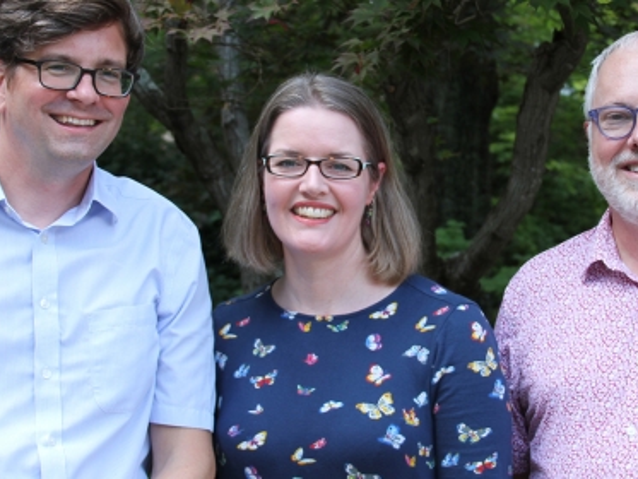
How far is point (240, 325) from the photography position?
2.84 meters

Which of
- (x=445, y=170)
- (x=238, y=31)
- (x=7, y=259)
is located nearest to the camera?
(x=7, y=259)

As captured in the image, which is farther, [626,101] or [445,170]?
[445,170]

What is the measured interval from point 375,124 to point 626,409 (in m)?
0.96

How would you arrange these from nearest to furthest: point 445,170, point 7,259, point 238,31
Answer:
point 7,259
point 238,31
point 445,170

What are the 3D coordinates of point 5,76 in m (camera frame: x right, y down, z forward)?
(-0.73, -0.38, 2.50)

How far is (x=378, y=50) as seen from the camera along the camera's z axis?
11.7 feet

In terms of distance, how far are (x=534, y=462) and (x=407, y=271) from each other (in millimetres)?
608

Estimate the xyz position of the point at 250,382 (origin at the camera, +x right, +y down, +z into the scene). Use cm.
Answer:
(-17, 36, 270)

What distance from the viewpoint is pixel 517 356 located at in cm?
290

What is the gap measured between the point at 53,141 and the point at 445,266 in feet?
9.17

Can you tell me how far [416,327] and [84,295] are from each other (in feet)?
2.61

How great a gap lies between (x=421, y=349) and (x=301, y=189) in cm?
49

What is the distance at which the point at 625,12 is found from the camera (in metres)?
4.40

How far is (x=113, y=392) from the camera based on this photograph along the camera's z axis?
248 centimetres

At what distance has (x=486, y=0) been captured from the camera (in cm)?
379

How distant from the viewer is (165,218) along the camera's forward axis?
107 inches

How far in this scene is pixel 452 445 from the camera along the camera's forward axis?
8.24 feet

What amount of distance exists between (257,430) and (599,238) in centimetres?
106

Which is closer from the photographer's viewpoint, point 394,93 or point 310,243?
point 310,243

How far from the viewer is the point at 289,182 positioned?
267 centimetres

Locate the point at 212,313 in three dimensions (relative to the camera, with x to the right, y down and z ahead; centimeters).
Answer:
(-29, 20, 293)

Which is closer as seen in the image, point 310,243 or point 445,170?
point 310,243
